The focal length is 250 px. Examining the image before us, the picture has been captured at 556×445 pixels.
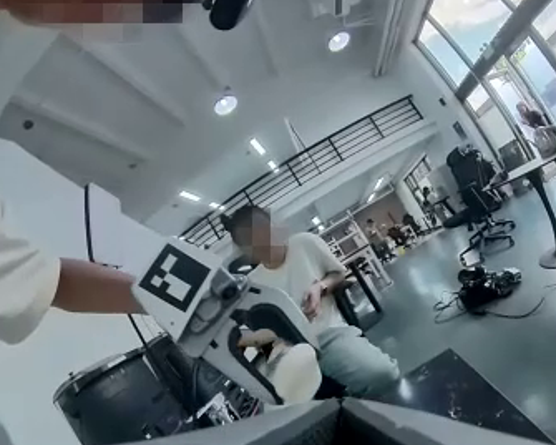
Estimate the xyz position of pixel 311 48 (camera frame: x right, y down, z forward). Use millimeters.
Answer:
(609, -4287, 5825)

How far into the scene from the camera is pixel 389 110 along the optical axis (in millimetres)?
6216

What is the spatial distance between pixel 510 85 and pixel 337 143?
13.747ft

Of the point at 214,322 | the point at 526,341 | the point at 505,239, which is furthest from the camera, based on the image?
the point at 505,239

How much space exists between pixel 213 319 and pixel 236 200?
739.5 centimetres

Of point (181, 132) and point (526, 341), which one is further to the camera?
point (181, 132)

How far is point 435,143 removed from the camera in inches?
227.91

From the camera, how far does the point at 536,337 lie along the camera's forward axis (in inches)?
27.46

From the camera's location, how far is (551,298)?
2.728 feet

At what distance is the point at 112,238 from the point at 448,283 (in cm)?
272.5

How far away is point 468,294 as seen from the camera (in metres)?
1.396

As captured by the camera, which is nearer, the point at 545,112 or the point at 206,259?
the point at 206,259

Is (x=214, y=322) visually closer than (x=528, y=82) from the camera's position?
Yes

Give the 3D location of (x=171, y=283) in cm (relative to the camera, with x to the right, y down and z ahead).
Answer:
(-10.5, 5.5, 24.0)

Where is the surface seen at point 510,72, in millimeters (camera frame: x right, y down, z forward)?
(3834, -3011, 3127)

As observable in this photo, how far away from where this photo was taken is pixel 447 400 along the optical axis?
265 millimetres

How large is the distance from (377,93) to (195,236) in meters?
6.529

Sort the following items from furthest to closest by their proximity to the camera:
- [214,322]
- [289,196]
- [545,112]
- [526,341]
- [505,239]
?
1. [289,196]
2. [545,112]
3. [505,239]
4. [526,341]
5. [214,322]

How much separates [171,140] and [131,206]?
90.94 inches

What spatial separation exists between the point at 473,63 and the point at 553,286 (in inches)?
197.58

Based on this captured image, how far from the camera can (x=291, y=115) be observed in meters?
6.996

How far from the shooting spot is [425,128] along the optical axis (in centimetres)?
557.1

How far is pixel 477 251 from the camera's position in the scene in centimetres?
226.2
